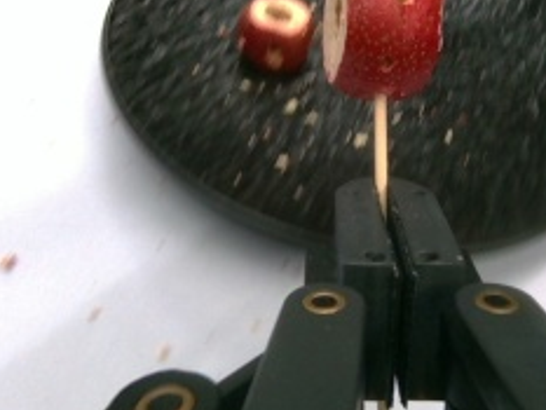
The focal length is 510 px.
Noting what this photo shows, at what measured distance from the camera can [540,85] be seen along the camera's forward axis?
0.20 m

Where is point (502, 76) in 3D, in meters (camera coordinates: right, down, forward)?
(0.100, -0.056, 0.211)

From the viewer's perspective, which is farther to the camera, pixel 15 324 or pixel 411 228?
pixel 15 324

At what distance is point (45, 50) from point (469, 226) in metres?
0.18

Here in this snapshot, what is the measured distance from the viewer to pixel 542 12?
0.23m

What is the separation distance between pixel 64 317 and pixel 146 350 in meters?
0.03

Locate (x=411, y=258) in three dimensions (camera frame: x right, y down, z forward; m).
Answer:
(0.020, 0.008, 0.071)

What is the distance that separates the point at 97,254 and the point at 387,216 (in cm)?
11.0

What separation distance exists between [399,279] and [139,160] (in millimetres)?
135

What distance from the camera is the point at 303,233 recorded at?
0.484ft

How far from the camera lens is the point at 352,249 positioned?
76mm

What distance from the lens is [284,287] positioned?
0.16m

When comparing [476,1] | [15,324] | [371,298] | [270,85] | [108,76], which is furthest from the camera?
[476,1]

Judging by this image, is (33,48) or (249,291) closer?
(249,291)

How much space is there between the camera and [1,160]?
0.18 m

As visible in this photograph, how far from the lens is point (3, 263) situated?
0.533 ft

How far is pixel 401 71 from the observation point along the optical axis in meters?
0.08

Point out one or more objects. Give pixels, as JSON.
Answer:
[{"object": "thin wooden skewer", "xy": [380, 153]}]
